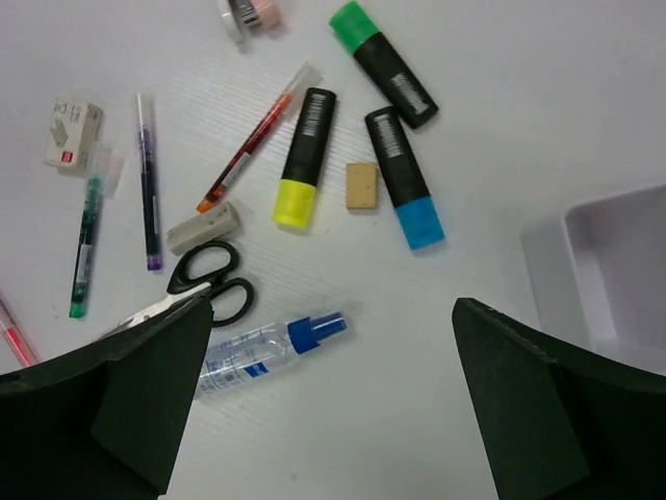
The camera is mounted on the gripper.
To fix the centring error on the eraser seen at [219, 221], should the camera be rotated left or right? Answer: left
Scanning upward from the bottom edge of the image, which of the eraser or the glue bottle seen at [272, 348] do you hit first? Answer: the glue bottle
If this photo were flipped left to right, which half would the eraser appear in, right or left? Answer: right
